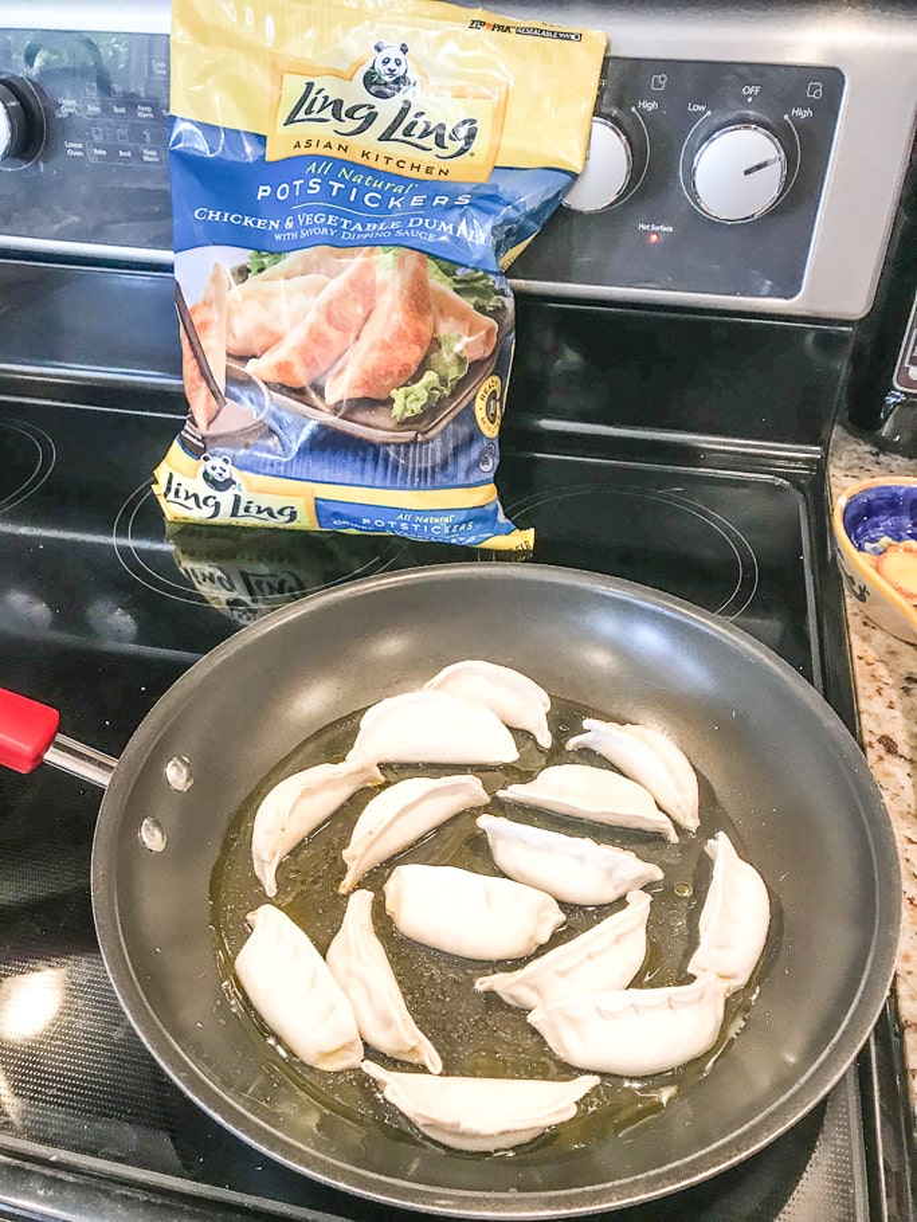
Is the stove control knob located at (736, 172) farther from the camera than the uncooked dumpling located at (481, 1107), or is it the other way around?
the stove control knob
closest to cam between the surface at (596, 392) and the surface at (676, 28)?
the surface at (676, 28)
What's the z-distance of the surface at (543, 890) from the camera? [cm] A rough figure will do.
about 62 cm
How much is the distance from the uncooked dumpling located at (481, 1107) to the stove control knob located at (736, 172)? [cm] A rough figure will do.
about 43 cm
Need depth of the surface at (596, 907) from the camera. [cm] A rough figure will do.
about 62 cm
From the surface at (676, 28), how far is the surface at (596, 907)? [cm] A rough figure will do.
about 40 cm
